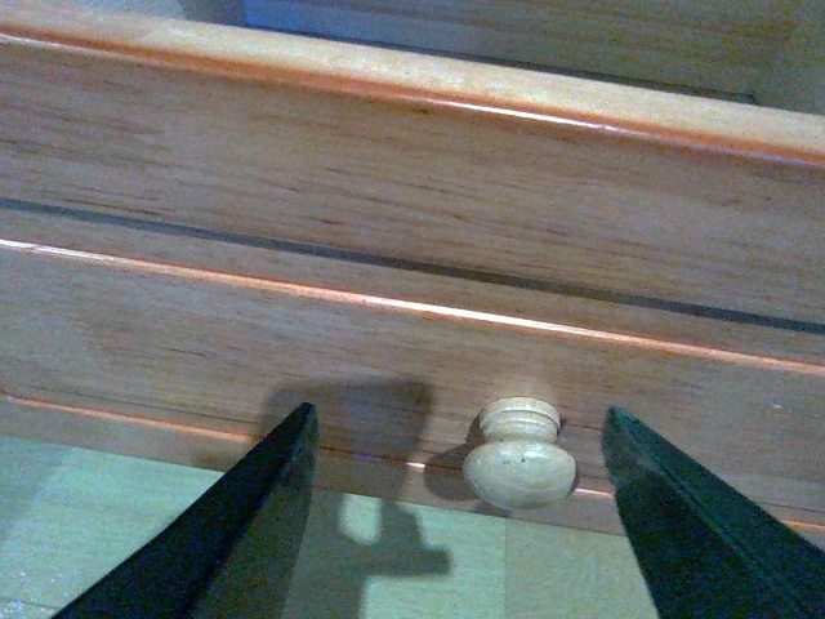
In its own frame, the gripper should go toward the pale round knob at x=518, y=454 by 1.2 centimetres right and 0.6 centimetres down.
